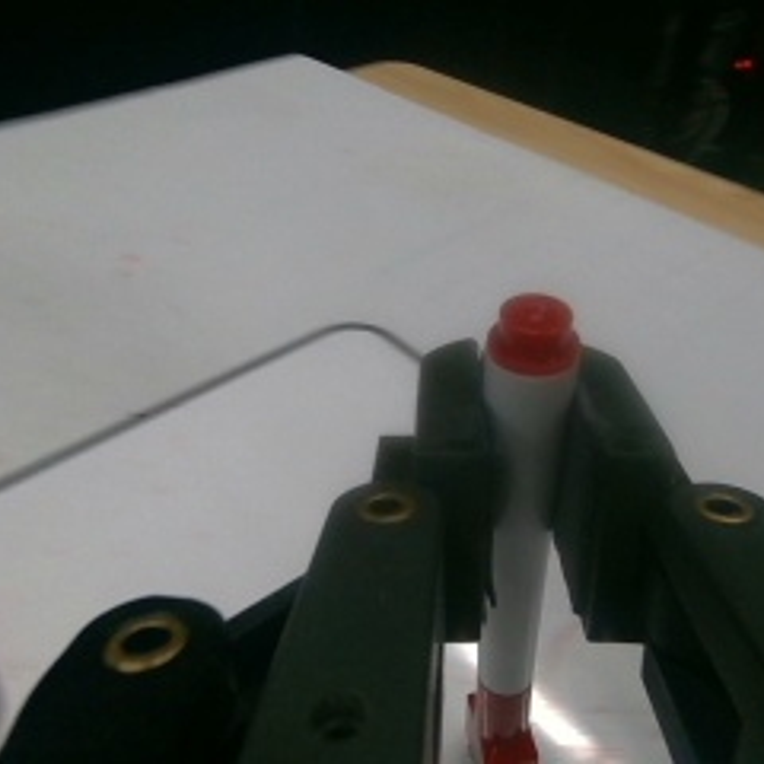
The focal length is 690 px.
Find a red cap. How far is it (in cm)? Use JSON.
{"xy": [530, 342], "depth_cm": 8.5}
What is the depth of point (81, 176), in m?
0.37
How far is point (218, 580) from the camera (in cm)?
18.6
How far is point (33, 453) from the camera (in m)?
0.22
